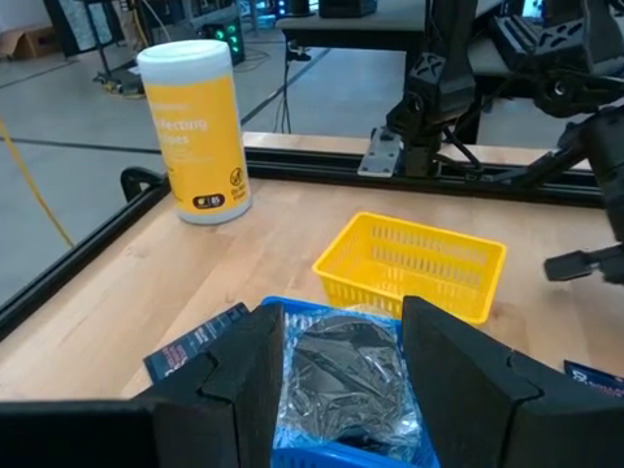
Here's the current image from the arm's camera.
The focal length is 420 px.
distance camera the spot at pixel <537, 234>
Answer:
508 mm, roughly.
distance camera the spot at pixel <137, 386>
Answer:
360 mm, roughly.
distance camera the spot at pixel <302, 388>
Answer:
277 mm, roughly.
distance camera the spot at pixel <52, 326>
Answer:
424 mm, roughly.
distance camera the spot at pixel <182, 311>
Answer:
434 mm, roughly.
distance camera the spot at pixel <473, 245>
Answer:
412 mm, roughly.
